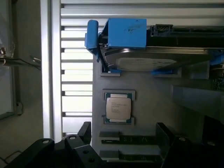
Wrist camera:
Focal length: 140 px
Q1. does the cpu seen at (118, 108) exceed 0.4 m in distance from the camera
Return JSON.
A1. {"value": false}

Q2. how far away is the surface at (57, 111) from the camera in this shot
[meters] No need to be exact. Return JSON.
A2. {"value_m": 0.26}

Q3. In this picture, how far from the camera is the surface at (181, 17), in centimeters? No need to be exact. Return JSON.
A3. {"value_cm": 25}

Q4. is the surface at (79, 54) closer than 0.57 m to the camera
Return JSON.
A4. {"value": true}

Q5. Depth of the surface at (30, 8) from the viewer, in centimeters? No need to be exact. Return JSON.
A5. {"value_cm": 105}

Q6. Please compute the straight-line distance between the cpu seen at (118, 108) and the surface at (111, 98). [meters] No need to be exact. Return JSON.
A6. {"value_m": 0.02}

